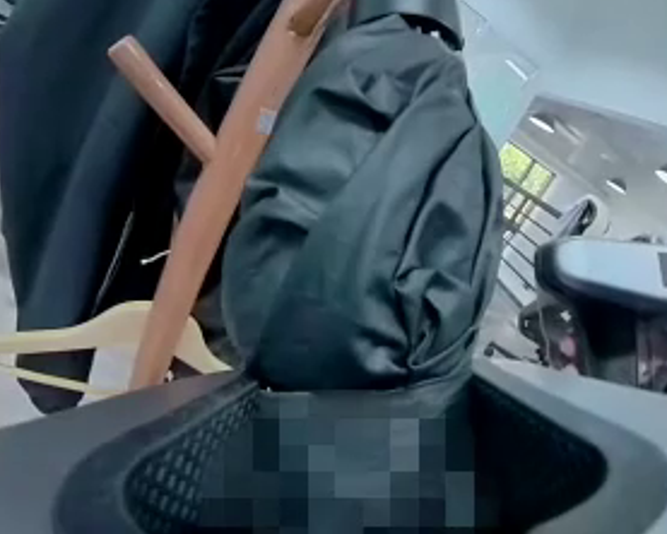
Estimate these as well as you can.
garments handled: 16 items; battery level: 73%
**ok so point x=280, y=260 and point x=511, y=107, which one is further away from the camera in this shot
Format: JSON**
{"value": "point x=511, y=107"}

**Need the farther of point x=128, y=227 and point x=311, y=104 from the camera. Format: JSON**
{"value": "point x=128, y=227"}

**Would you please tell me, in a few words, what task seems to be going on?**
Handling dark clothing or fabric

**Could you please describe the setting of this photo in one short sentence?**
It is a bright indoor room with ceiling lights and a window in the background.

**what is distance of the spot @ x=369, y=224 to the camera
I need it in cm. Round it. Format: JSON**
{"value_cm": 8}

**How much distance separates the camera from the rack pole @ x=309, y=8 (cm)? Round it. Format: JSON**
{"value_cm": 17}

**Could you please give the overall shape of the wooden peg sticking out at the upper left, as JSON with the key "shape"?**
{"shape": "cylindrical"}

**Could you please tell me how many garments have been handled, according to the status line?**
16 items

